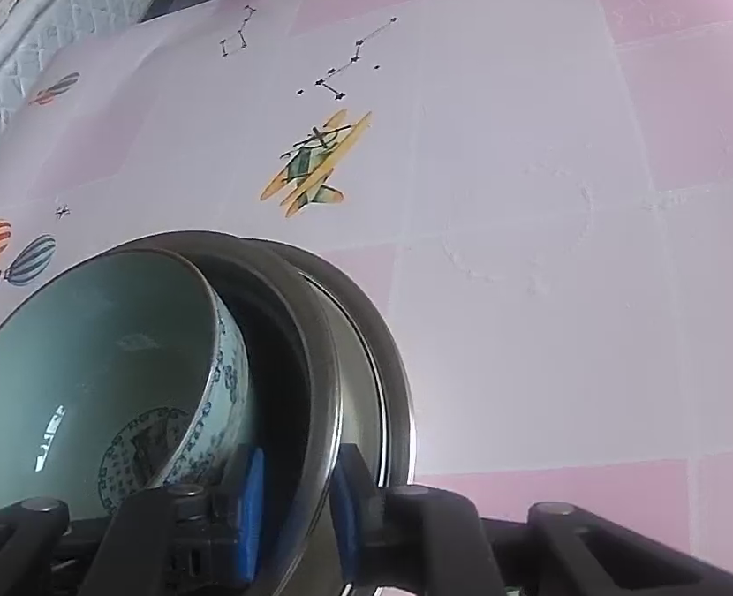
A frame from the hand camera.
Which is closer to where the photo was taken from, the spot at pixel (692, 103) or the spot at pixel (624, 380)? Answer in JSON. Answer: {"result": "spot at pixel (624, 380)"}
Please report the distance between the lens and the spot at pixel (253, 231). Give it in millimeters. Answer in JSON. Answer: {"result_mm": 310}
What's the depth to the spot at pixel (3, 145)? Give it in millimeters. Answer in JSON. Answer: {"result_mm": 517}
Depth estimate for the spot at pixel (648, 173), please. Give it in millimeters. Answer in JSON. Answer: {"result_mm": 236}
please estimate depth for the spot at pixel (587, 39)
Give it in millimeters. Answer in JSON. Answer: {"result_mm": 297}
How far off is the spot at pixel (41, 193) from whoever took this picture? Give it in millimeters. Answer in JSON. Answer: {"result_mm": 436}
